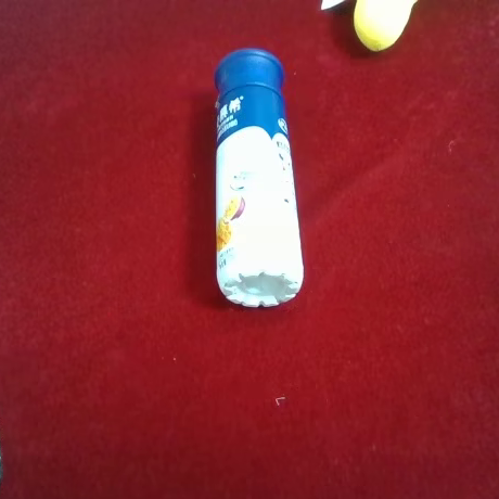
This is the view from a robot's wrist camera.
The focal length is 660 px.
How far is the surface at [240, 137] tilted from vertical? approx. 70°
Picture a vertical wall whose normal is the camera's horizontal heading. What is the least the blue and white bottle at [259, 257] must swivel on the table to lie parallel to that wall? approx. 88°
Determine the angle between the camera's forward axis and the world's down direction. approx. 33°
